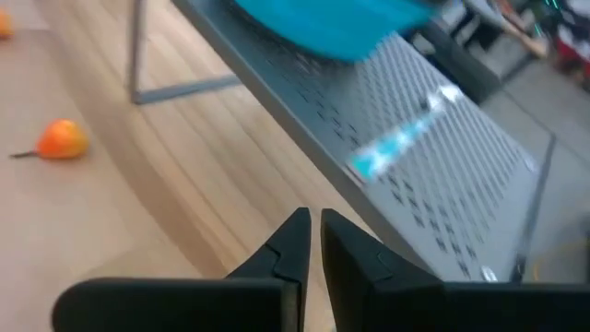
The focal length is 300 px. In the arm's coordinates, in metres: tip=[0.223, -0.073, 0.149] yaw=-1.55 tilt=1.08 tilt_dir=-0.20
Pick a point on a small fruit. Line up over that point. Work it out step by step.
Small fruit: pixel (62, 144)
Spot straight below the gripper: (219, 319)
Error right in the image ≈ -0.150 m
Error up in the image ≈ 0.109 m
Image right, in the arm's axes = (cos(yaw), sin(yaw)) = (cos(-1.55), sin(-1.55)) = (0.021, -1.000)
Image up, in the arm's axes = (-sin(yaw), cos(yaw)) = (1.000, 0.021)
Move = error right · image right + error up · image up = -0.150 · (0.021, -1.000) + 0.109 · (1.000, 0.021) = (0.106, 0.152) m
New position = tip + move = (0.223, -0.073) + (0.106, 0.152) = (0.329, 0.079) m
Length of the move = √(0.106² + 0.152²) = 0.185 m
Already lined up (within 0.02 m)? 0.185 ≥ 0.02, so no
